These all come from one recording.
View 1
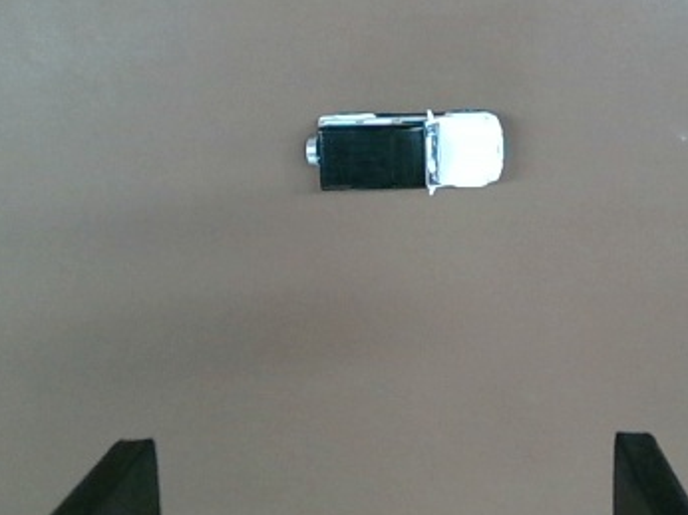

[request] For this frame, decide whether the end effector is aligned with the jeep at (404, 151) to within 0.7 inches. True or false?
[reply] False.
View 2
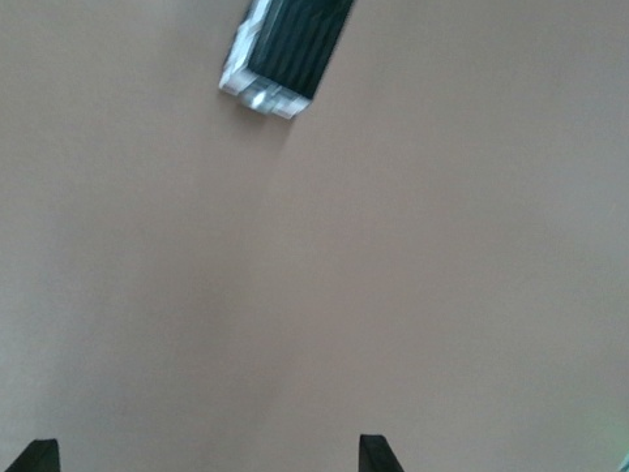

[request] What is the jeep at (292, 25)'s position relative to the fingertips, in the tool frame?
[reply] Roughly 1.4 inches to the right, 6.8 inches up and 4.5 inches forward.
